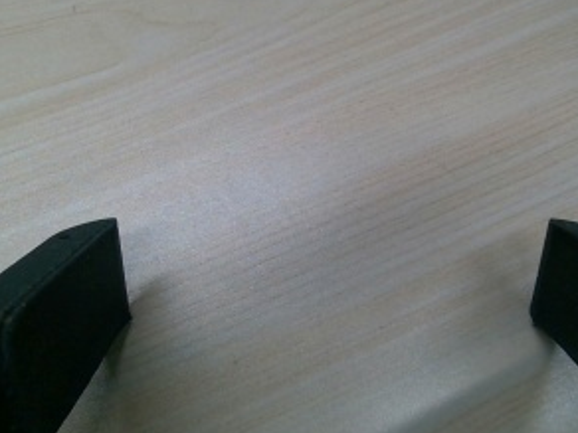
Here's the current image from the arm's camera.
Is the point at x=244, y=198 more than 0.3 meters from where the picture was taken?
Nope
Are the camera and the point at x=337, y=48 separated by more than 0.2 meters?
Nope
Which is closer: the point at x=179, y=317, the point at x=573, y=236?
The point at x=573, y=236 is the nearer one.
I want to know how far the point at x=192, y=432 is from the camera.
Depth: 0.094 meters.
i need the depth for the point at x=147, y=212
The depth is 0.114 meters.
